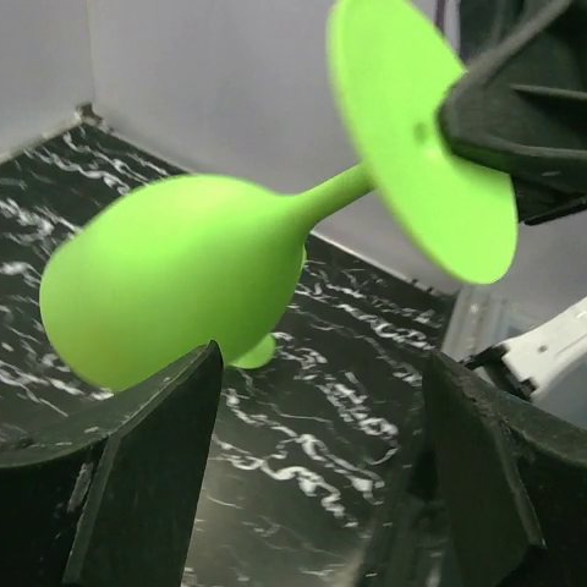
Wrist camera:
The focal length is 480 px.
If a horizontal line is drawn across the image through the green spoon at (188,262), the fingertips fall below it.
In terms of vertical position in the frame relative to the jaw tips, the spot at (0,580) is further down.
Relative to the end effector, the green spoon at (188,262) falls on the left.
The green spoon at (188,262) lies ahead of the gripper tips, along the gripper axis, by 0.030 meters.
